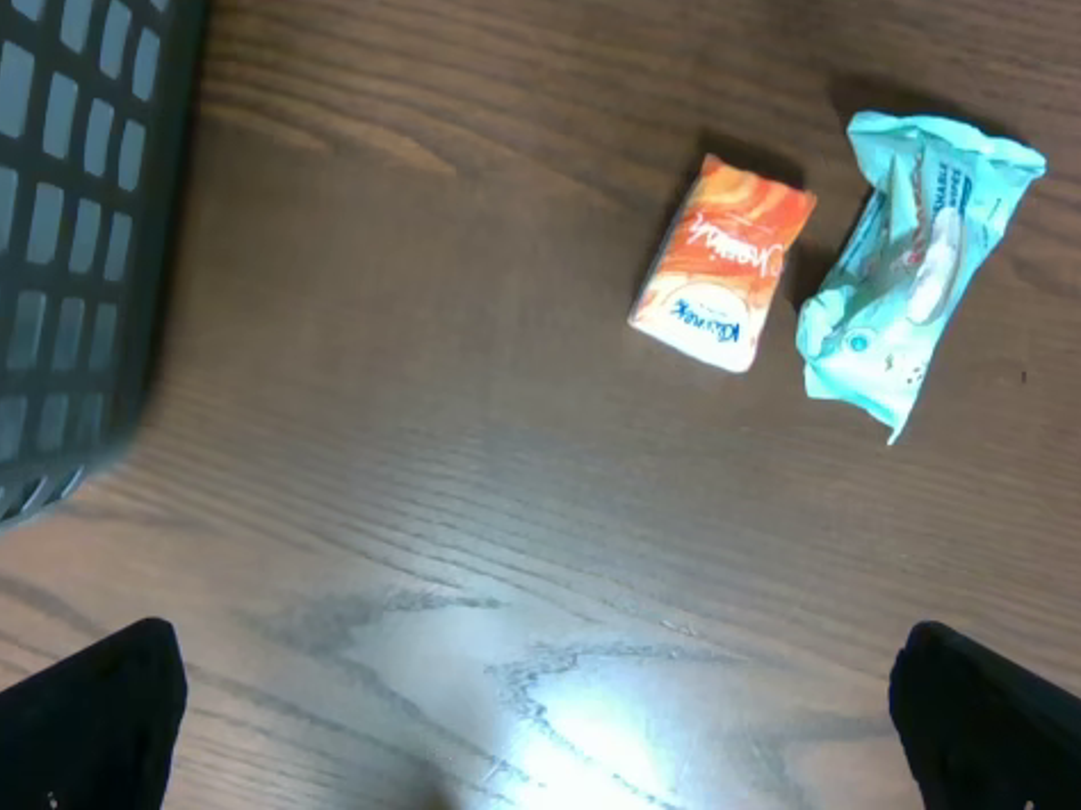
**Looking at the picture, what's the actual width of the orange packet at (703, 304)?
Options: 2.4 centimetres | 1.2 centimetres | 4.5 centimetres**
4.5 centimetres

**Quick question, how long is the orange packet at (703, 304)?
Options: 2.7 centimetres | 4.5 centimetres | 7.3 centimetres**
7.3 centimetres

**Can you measure the teal wrapper packet at (952, 174) to the orange packet at (703, 304)?
Options: 10.1 centimetres | 3.2 centimetres | 5.7 centimetres**
10.1 centimetres

